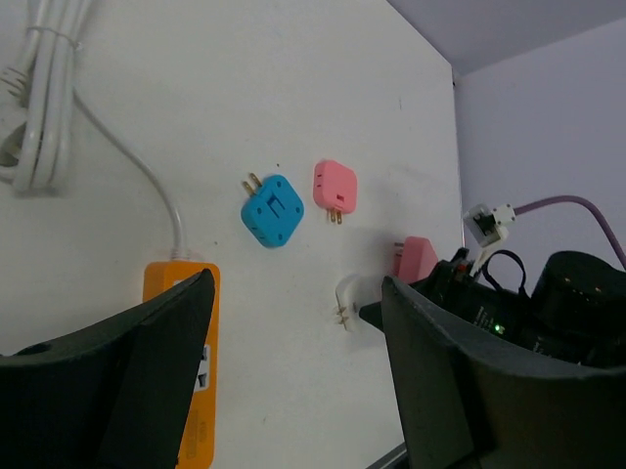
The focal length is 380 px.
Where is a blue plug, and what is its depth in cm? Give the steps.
Pixel: (272, 212)
Endpoints: (271, 247), (273, 175)
Span in pixels = sqrt((273 - 271)^2 + (247 - 175)^2) = 72 px
Actual span: about 7.2 cm
Distance from the camera = focal length * actual span / span in pixels = 380 * 7.2 / 72 = 38.0 cm
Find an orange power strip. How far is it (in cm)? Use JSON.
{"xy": [197, 451], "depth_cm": 28.3}
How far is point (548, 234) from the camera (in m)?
0.76
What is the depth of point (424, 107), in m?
0.70
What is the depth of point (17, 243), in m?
0.24
